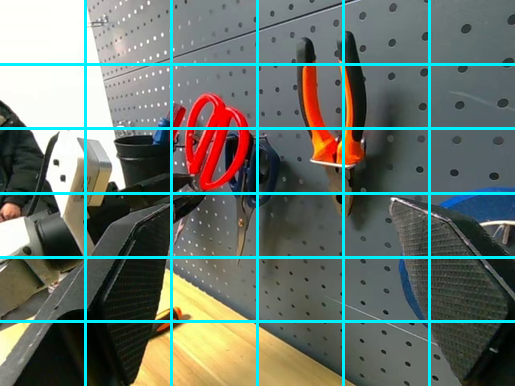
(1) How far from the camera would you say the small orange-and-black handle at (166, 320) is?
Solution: 491 millimeters
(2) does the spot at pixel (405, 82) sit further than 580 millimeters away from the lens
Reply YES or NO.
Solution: NO
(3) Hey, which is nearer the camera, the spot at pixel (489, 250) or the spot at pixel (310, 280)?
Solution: the spot at pixel (489, 250)
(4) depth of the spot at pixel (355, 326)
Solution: 361 millimeters
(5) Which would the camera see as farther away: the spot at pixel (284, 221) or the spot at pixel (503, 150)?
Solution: the spot at pixel (284, 221)
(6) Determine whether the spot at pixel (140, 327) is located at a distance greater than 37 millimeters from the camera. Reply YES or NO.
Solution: YES
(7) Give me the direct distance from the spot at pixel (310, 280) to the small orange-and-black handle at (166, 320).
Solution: 245 millimeters
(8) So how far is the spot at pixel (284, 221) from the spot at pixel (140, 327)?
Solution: 324 millimeters
